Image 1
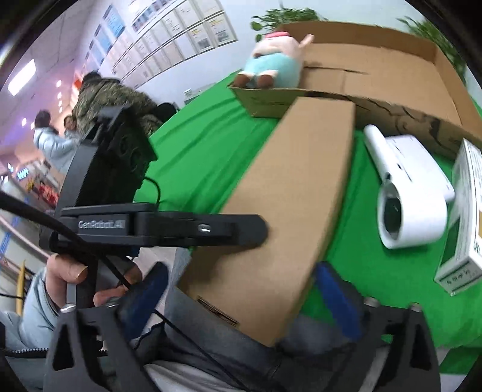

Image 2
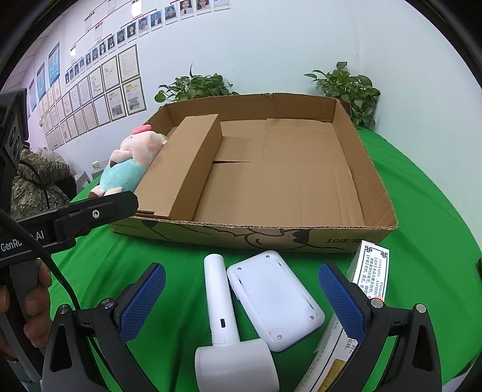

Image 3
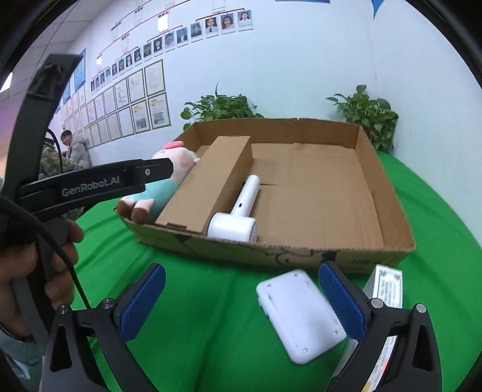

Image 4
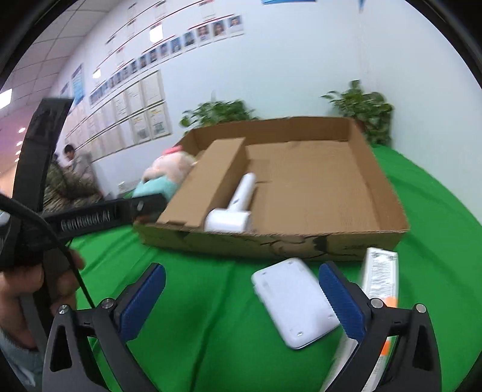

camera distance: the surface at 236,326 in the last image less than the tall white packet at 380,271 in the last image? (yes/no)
no
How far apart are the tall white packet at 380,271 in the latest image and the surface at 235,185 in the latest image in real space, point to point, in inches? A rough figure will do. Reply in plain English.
roughly 12 inches
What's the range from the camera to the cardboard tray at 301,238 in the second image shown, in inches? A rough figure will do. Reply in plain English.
The camera is 8 inches from the cardboard tray at 301,238 in the second image shown.
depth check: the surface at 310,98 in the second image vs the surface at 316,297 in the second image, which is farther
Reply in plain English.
That's the surface at 310,98 in the second image.
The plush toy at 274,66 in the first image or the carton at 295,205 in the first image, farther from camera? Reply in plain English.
The plush toy.
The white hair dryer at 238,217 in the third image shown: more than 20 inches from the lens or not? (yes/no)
no
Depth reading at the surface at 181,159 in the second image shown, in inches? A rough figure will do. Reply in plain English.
About 11 inches from the camera.
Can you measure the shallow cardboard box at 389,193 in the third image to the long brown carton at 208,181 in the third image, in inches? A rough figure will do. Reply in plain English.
roughly 12 inches
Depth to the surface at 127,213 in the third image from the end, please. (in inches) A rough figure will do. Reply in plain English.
It's roughly 5 inches from the lens.
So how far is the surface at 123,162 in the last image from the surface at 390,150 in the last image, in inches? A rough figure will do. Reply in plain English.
Close to 99 inches.
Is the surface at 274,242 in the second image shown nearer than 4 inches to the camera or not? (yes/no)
no
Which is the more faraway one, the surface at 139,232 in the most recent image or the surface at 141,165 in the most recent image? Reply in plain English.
The surface at 141,165 in the most recent image, by depth.
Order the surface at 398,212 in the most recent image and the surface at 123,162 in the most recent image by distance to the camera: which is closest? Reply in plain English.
Pretty sure it's the surface at 398,212 in the most recent image.
